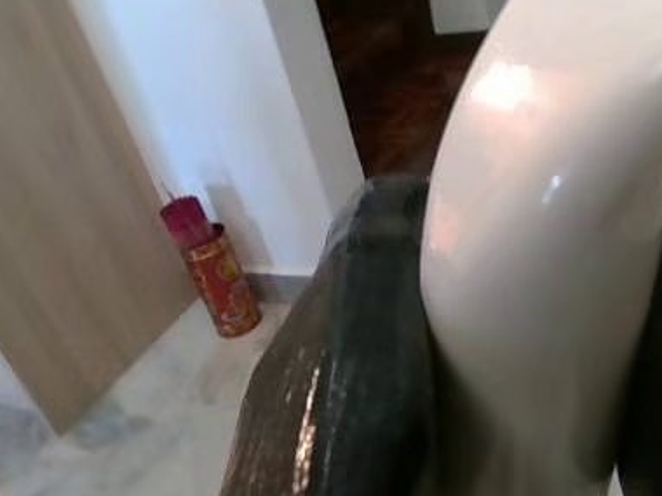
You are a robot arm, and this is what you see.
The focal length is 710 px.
Prompt: From this vantage point, how far off is the surface at <485, 463> (metres)?
Response: Approximately 0.069 metres

Prompt: What's the range from the camera to the surface at <391, 294> (metres)?
Response: Approximately 0.062 metres

Prompt: In this photo, does the surface at <474, 404> lie less than 0.1 metres from the point the shot was taken from?
Response: Yes

Prompt: Distance from camera to the surface at <457, 281>: does it exceed 0.12 metres?
Response: No

Prompt: What depth would a depth sensor at the camera report for the surface at <629, 279> (metres)?
Response: Approximately 0.056 metres

Prompt: Quick check: how far is the surface at <457, 281> from the surface at <568, 435> (metres)?
Response: Approximately 0.020 metres

Prompt: What distance is the surface at <481, 394> from the camera at (metres)?
Response: Approximately 0.063 metres

